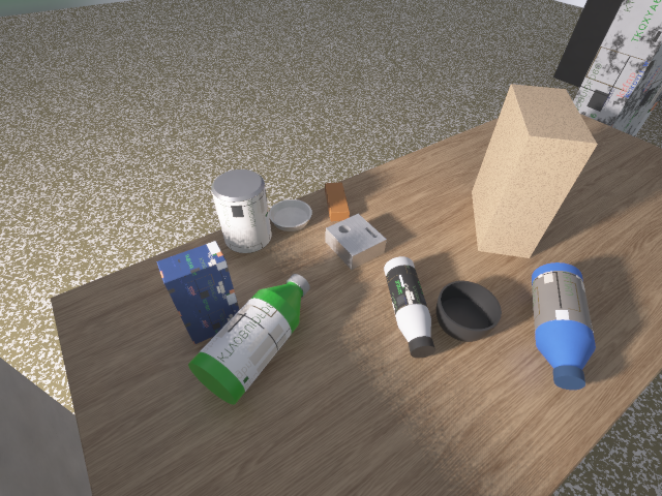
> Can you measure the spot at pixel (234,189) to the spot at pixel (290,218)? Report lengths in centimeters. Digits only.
13.9
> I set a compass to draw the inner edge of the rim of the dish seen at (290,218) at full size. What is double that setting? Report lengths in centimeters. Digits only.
6.5
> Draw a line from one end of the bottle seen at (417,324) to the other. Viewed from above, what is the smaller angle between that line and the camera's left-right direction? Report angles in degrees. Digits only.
85
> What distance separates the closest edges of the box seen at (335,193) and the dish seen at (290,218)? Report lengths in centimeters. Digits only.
3.0
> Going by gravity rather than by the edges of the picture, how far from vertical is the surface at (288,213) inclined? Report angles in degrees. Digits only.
89
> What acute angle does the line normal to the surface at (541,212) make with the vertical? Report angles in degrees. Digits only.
90
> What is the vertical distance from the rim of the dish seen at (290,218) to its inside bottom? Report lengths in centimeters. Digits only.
1.1
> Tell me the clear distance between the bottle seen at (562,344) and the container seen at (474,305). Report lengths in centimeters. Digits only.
4.4
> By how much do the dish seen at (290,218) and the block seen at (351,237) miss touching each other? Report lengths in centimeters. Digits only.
4.4
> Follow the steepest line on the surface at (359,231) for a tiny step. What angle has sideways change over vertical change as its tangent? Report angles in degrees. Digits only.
90
